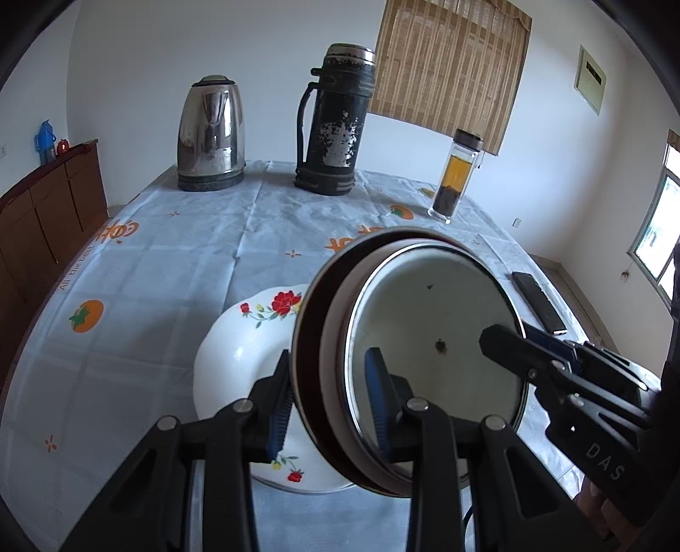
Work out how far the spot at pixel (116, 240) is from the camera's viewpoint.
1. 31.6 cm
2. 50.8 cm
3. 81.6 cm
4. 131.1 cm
1.
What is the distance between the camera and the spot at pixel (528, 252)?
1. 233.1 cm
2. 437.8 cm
1.
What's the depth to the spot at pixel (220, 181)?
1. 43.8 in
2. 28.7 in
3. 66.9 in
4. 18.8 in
4.
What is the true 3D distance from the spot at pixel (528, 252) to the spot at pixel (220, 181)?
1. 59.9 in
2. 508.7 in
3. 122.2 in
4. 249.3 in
3.
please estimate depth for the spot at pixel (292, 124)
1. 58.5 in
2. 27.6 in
1.
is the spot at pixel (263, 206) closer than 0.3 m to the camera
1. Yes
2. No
2.
